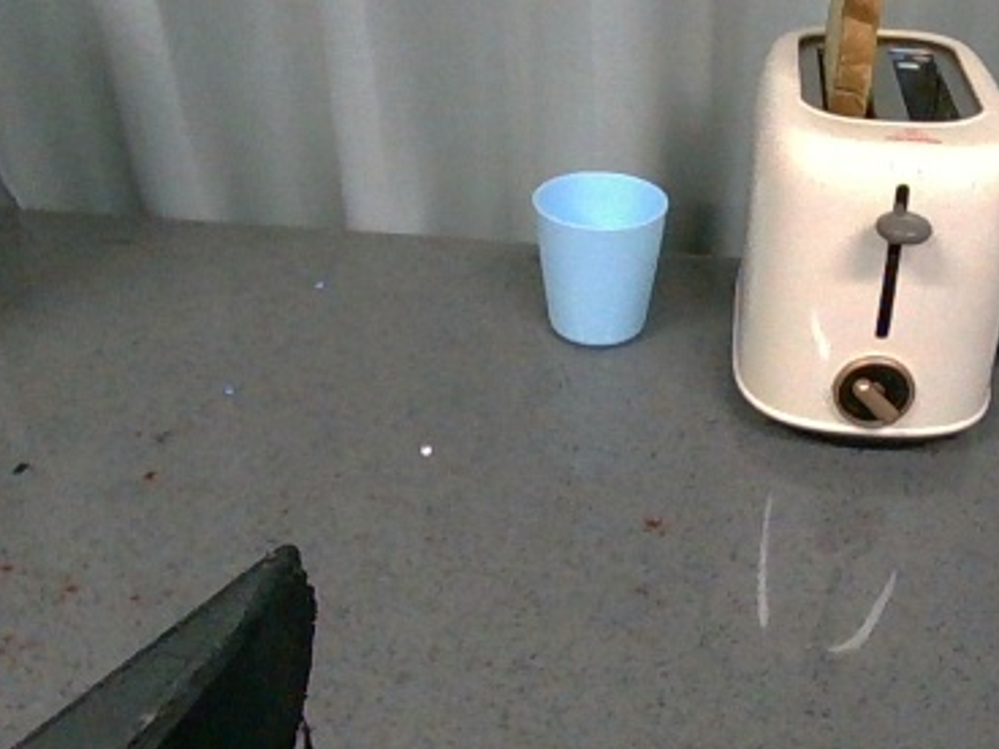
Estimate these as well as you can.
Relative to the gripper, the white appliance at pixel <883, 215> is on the right.
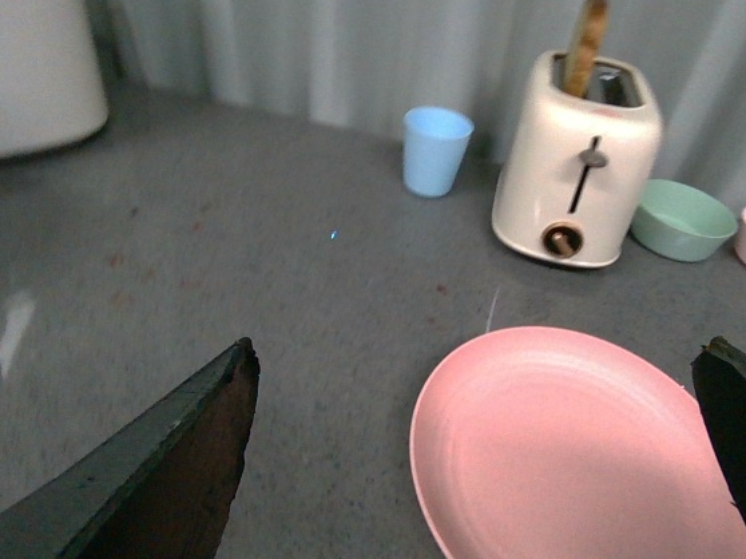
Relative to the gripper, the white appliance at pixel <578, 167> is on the right.
